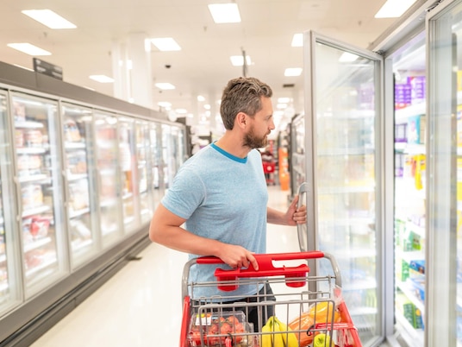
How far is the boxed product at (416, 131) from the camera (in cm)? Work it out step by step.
Endpoints: (417, 115), (415, 144)
Actual span ~ 19.9 cm
Span in pixels = sqrt((417 - 415)**2 + (144 - 115)**2) = 29 px
Focal length ~ 410 px
Distance = focal length * actual span / span in pixels = 410 * 19.9 / 29 = 281.3 cm
